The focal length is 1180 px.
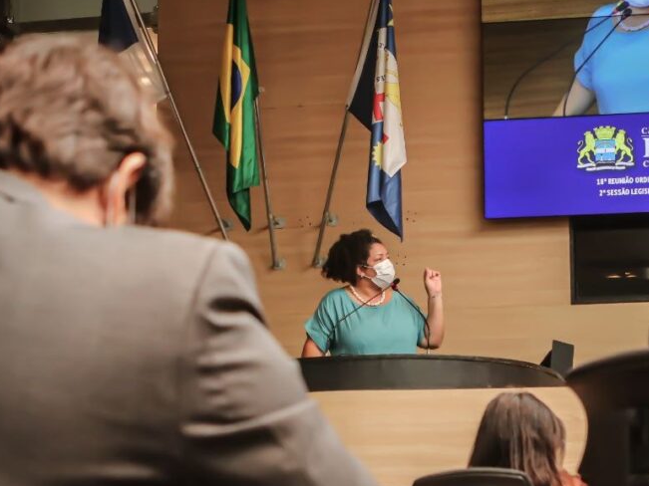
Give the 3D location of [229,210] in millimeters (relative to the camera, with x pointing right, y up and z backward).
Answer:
(-650, 222, -8202)

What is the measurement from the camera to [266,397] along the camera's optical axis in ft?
2.81

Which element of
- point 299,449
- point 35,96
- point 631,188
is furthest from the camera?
point 631,188

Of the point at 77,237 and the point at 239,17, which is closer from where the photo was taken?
the point at 77,237

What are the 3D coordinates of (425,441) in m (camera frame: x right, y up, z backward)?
(0.39, -0.76, -4.52)

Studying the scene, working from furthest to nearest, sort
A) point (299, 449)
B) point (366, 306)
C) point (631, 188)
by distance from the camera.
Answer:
point (631, 188), point (366, 306), point (299, 449)

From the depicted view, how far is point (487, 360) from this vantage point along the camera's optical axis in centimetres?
491

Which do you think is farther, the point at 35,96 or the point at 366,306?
the point at 366,306

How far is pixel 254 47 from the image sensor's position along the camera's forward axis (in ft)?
27.6

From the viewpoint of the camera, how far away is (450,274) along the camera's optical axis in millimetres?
7753

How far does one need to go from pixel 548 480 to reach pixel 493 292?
473cm

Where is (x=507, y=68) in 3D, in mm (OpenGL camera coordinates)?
(1192, 1137, -7667)

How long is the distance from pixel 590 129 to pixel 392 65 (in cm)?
132

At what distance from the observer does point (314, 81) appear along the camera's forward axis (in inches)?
325

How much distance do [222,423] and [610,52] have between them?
7012 millimetres

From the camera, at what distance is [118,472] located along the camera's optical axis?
87 cm

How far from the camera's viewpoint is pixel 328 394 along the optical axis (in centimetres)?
462

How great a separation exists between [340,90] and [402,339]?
9.61 feet

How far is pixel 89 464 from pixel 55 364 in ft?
0.25

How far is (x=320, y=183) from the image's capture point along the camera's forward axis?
809 cm

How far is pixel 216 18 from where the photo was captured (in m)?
8.53

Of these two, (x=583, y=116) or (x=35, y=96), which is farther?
(x=583, y=116)

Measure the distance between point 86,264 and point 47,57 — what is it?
28 cm
